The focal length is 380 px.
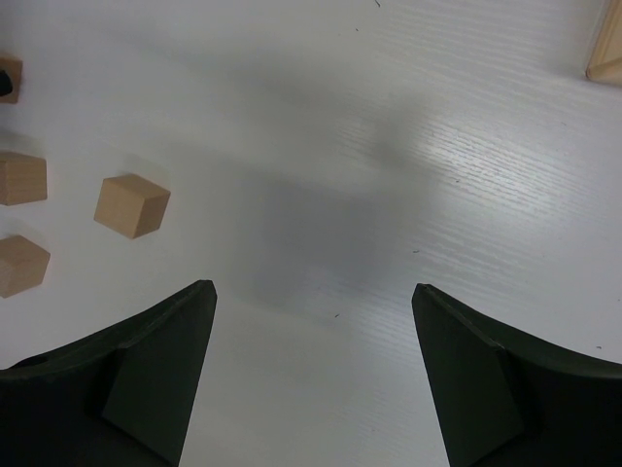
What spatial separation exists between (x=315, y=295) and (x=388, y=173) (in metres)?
0.092

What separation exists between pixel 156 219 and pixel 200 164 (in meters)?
0.049

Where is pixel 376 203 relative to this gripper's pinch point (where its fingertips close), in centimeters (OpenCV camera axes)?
(3.8, -4.3, 8.5)

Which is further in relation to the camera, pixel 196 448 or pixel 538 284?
pixel 196 448

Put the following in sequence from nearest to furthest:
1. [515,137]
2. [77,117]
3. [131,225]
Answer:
1. [515,137]
2. [131,225]
3. [77,117]

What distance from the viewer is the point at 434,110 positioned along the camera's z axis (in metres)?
0.215

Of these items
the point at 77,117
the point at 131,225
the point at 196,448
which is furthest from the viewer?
the point at 196,448

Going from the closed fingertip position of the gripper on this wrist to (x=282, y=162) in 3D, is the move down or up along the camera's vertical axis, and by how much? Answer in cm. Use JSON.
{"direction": "up", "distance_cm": 6.8}

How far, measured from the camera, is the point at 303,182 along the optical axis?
239mm

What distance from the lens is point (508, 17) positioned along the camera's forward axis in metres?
0.197

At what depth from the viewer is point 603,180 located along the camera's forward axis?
20.7cm

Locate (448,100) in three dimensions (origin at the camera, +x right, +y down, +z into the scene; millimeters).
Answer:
(73, -77, 212)

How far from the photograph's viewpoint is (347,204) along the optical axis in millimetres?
237

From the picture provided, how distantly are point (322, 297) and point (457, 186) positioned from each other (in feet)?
0.360

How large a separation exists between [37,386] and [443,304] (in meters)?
0.100

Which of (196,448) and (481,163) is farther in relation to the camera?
(196,448)

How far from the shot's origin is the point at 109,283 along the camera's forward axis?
11.24 inches

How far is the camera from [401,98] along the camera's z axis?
21.6 centimetres

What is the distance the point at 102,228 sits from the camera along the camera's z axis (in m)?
0.275

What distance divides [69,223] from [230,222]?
0.128 m

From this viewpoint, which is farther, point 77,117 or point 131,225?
point 77,117

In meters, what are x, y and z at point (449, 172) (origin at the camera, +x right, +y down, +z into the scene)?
(0.076, -0.038, 0.221)

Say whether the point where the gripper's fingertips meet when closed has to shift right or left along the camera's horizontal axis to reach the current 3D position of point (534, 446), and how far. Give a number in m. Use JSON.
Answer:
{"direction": "right", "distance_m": 0.041}

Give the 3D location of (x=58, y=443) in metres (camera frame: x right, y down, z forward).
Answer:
(-0.043, 0.034, 0.062)

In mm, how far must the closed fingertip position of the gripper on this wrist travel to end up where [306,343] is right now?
128

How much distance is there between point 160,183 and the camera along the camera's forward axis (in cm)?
25.7

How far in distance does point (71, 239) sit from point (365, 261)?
0.716ft
